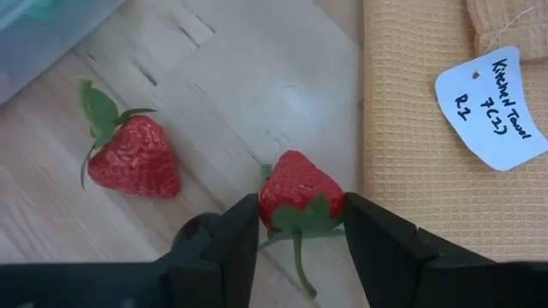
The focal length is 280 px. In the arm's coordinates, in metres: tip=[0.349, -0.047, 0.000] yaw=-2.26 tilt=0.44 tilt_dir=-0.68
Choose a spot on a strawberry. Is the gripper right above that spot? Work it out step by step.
Strawberry: at (299, 190)
Spot straight below the gripper: (302, 202)
Gap right in the picture ≈ -0.002 m
Gap up in the picture ≈ 0.004 m
Picture right, in the arm's axes = (cos(yaw), sin(yaw)) = (cos(-2.26), sin(-2.26)) = (-0.636, -0.772)
Picture up, in the arm's axes = (-sin(yaw), cos(yaw)) = (0.772, -0.636)
Move = gap right × picture right + gap up × picture up = -0.002 × (-0.636, -0.772) + 0.004 × (0.772, -0.636) = (0.004, -0.001) m
Target = tip + move = (0.349, -0.047) + (0.004, -0.001) = (0.353, -0.048) m
Distance to move = √(0.004² + (-0.001)²) = 0.004 m
Lined up (within 0.02 m)? 0.004 < 0.02, so yes
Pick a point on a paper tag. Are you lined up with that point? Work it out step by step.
Paper tag: at (497, 106)
Spot straight below the gripper: (302, 202)
Gap right in the picture ≈ 0.086 m
Gap up in the picture ≈ 0.040 m
Picture right, in the arm's axes = (cos(yaw), sin(yaw)) = (cos(-2.26), sin(-2.26)) = (-0.636, -0.772)
Picture up, in the arm's axes = (-sin(yaw), cos(yaw)) = (0.772, -0.636)
Move = gap right × picture right + gap up × picture up = 0.086 × (-0.636, -0.772) + 0.040 × (0.772, -0.636) = (-0.024, -0.092) m
Target = tip + move = (0.349, -0.047) + (-0.024, -0.092) = (0.325, -0.139) m
Distance to move = √((-0.024)² + (-0.092)²) = 0.095 m
Lined up (within 0.02 m)? 0.095 ≥ 0.02, so no
